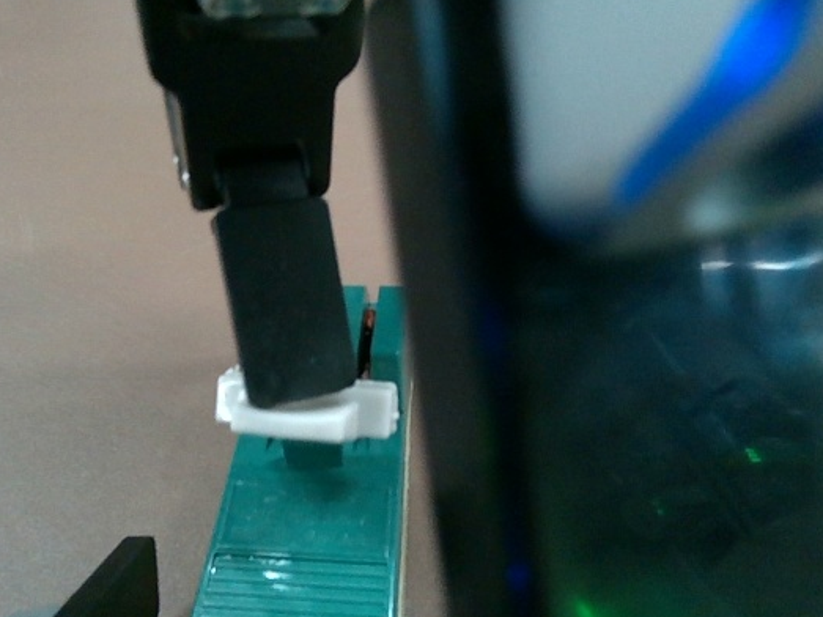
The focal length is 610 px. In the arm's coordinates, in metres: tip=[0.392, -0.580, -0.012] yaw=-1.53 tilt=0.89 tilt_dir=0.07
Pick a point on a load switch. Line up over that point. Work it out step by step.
Load switch: at (302, 575)
Going straight down, the gripper lands at: (330, 575)
Gap right in the picture ≈ -0.002 m
Gap up in the picture ≈ -0.017 m
Picture right, in the arm's axes = (cos(yaw), sin(yaw)) = (cos(-1.53), sin(-1.53)) = (0.041, -0.999)
Picture up, in the arm's axes = (-sin(yaw), cos(yaw)) = (0.999, 0.041)
Move = gap right * picture right + gap up * picture up = -0.002 * (0.041, -0.999) + (-0.017) * (0.999, 0.041) = (-0.017, 0.001) m
Goal = tip + move = (0.392, -0.580) + (-0.017, 0.001) = (0.375, -0.579) m
Length of the move = sqrt((-0.017)^2 + 0.001^2) = 0.017 m
Lined up before the move (within 0.02 m)? 0.017 < 0.02, so yes
